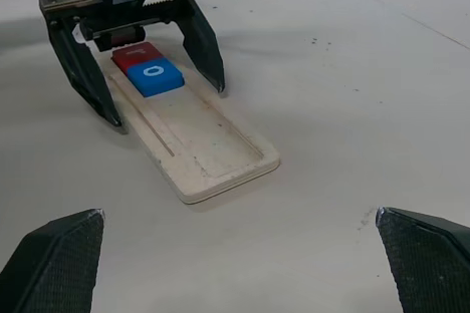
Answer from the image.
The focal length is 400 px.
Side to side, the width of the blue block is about 3 centimeters.
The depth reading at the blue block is 26 centimeters.
